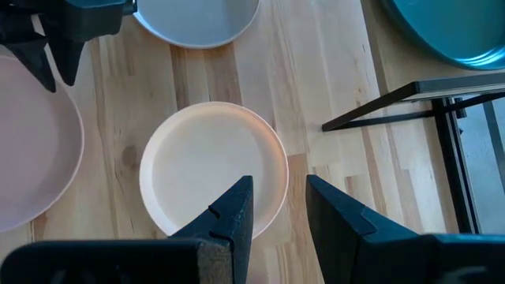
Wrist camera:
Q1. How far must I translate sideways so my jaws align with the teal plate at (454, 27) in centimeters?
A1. 18.9 cm right to line up with the teal plate.

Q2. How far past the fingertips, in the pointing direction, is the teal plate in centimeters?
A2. Close to 18.6 cm.

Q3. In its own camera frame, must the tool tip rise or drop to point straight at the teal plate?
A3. Camera frame says up.

